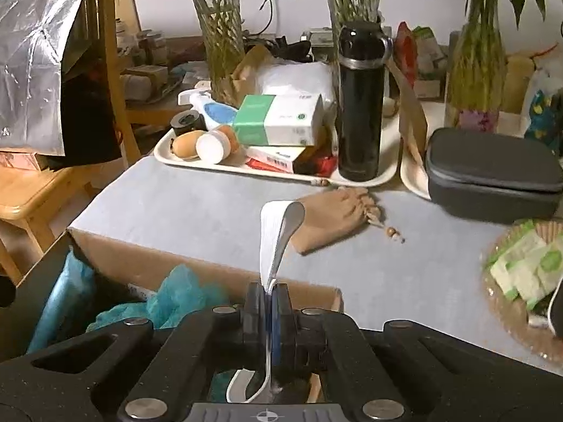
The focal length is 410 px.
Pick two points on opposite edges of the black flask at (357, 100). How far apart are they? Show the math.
Actual span ≈ 6.3 cm
Edge pixels: (338, 100), (382, 102)
Span in the image = sqrt((382 - 338)^2 + (102 - 100)^2) = 44 px
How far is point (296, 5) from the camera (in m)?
1.157
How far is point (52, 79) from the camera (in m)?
0.722
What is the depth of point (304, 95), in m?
0.660
